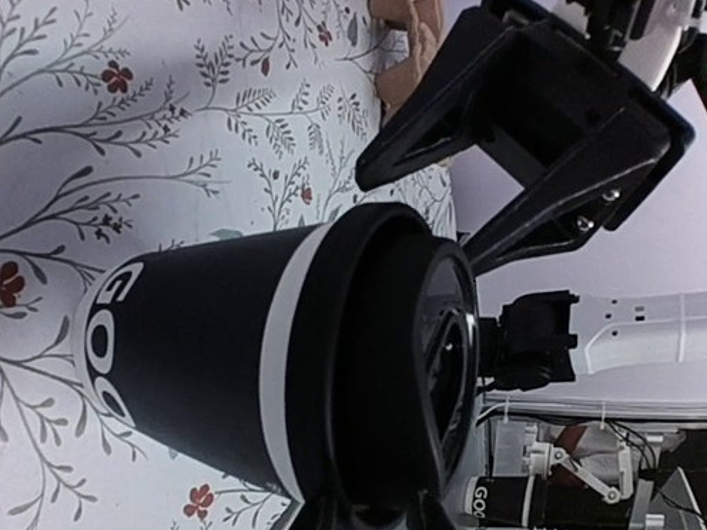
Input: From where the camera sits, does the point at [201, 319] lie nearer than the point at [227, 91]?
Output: Yes.
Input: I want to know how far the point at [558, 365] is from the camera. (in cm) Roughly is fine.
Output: 40
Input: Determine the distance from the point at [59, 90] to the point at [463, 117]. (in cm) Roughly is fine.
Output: 15
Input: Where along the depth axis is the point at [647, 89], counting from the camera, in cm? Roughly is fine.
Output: 15
